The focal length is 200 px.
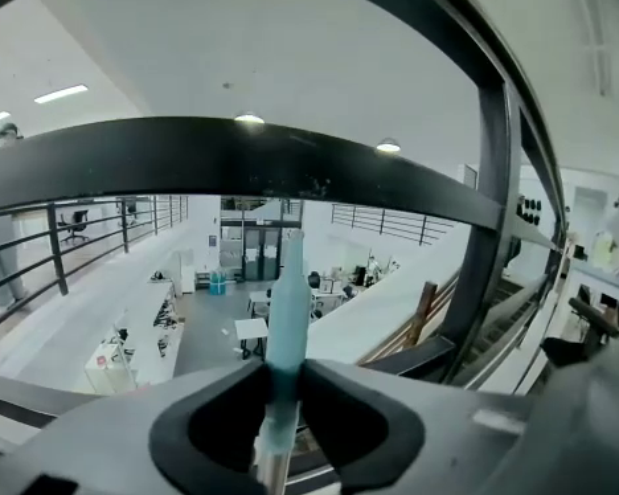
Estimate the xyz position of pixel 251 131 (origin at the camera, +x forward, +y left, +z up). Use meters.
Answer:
(0.070, 0.021, 0.045)

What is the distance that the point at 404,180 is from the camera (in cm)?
10.8

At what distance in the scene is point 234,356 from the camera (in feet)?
12.786

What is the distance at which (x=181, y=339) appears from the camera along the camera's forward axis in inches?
155.65

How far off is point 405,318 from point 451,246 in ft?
4.659

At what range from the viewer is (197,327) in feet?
14.639

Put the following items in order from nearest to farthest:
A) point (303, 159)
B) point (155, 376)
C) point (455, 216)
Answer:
point (303, 159), point (455, 216), point (155, 376)

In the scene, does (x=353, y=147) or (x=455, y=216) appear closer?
(x=353, y=147)

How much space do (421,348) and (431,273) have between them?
3.134 metres

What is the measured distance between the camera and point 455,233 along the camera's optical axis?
10.051 feet

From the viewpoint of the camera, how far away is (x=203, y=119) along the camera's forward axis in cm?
6.2

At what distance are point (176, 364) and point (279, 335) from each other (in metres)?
4.856

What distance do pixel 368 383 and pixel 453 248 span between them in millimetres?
3745

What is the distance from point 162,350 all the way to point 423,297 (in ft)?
14.730

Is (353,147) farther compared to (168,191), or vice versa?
(353,147)

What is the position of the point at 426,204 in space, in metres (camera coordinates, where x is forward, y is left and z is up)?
(0.120, -0.074, 0.027)

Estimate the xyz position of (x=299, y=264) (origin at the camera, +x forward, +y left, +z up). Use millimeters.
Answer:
(97, 5, -8)

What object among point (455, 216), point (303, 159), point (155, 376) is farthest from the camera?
point (155, 376)

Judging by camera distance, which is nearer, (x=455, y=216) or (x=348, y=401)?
(x=348, y=401)

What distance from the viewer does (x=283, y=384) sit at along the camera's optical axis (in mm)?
90

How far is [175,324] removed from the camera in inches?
147.38

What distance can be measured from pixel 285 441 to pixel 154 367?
4008 mm

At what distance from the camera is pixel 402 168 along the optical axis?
10.5 centimetres
